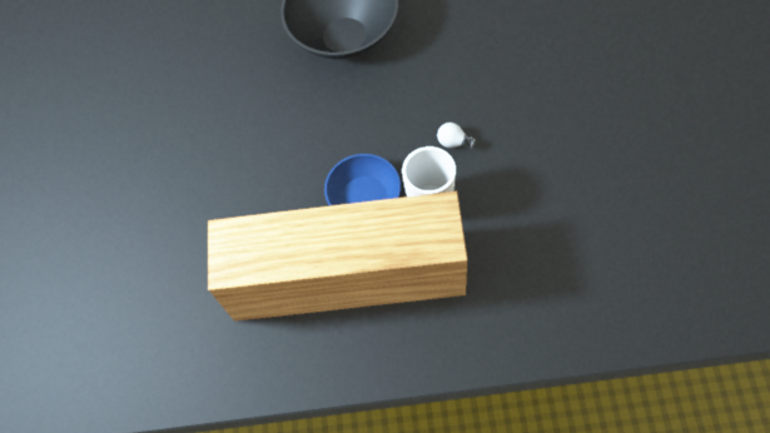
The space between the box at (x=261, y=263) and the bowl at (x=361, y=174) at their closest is 11mm.
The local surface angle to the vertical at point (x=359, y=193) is 90°.
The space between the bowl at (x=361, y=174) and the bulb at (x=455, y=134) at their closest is 64mm.
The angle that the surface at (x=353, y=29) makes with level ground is 0°.
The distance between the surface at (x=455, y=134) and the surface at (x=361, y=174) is 111mm.
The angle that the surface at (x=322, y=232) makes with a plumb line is 90°.
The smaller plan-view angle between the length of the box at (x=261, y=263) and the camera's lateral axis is 5°.
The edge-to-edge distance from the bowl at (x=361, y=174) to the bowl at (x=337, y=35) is 118mm.
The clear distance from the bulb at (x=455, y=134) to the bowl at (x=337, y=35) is 120mm.
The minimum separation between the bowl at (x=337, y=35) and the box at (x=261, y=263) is 206mm.
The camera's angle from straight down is 26°.
